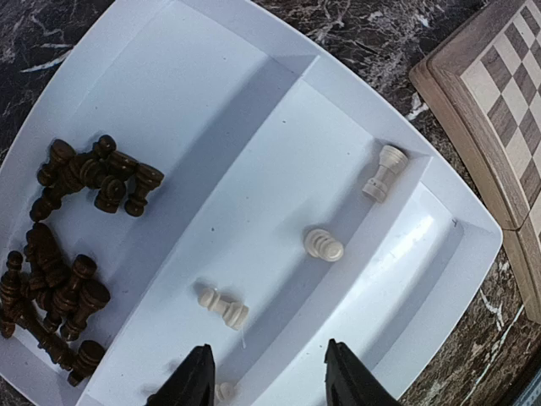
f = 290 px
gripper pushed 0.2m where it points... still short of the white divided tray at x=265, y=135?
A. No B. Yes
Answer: A
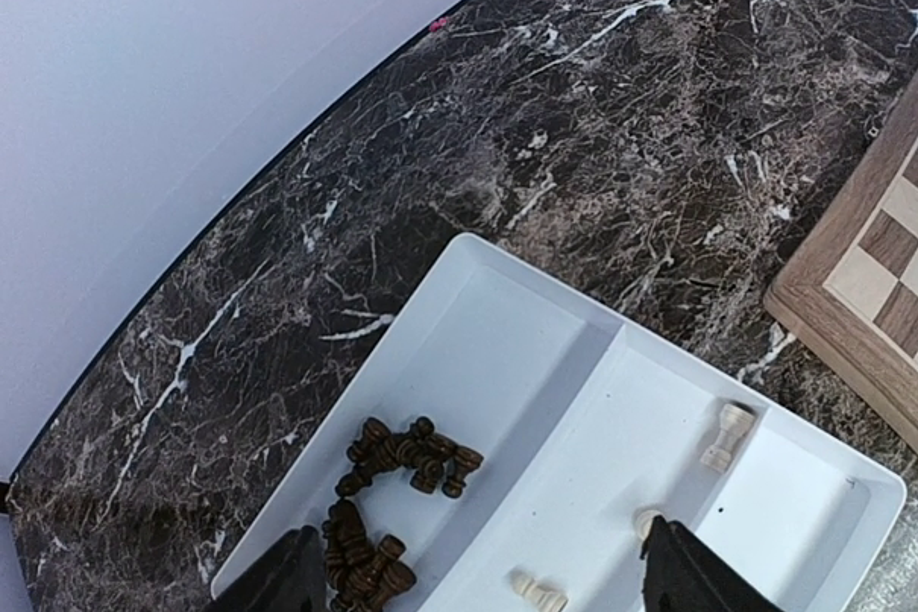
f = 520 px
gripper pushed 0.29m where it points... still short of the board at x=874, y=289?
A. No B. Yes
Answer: A
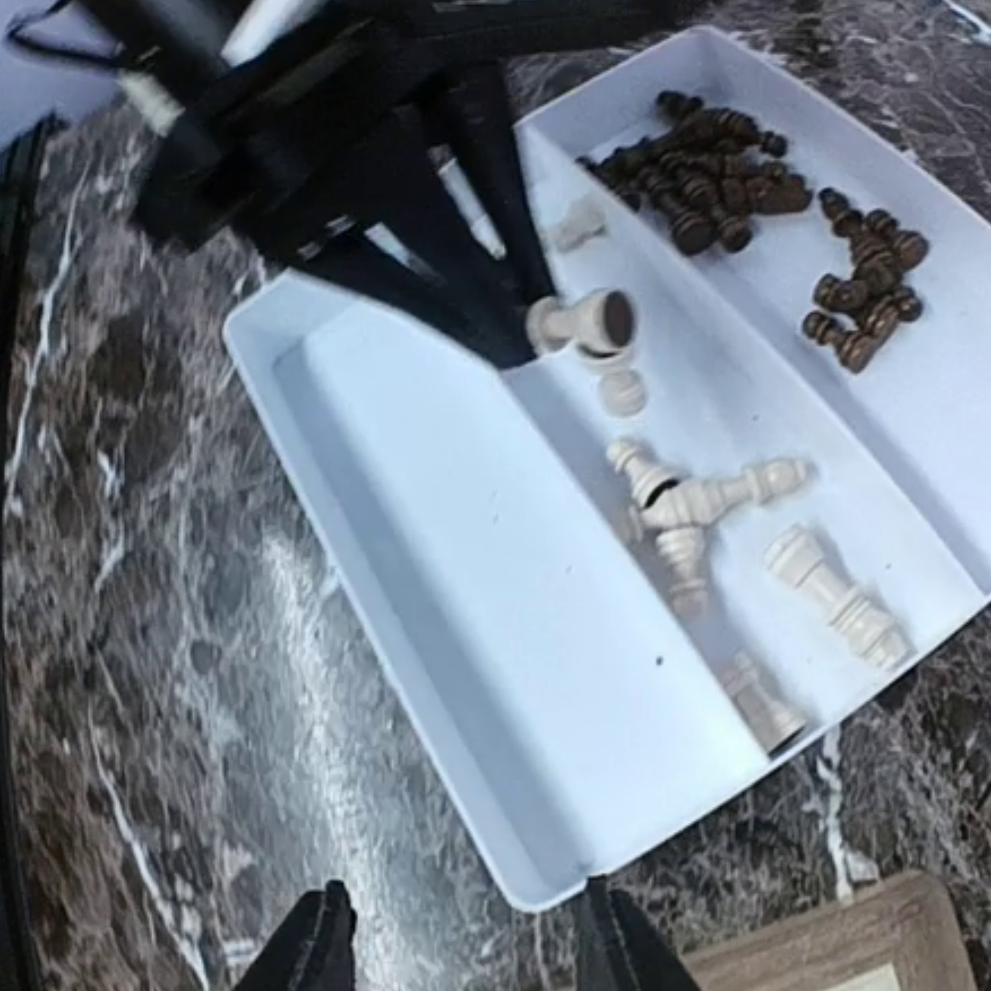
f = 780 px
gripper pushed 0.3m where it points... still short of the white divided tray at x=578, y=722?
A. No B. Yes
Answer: A
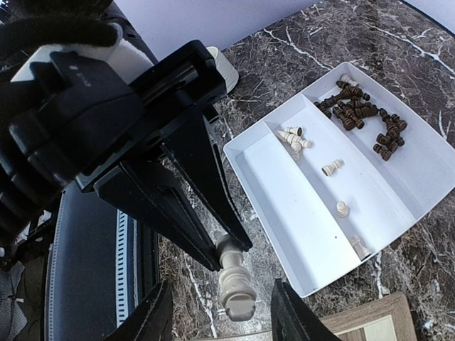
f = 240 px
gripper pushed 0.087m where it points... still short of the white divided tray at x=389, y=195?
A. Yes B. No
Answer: A
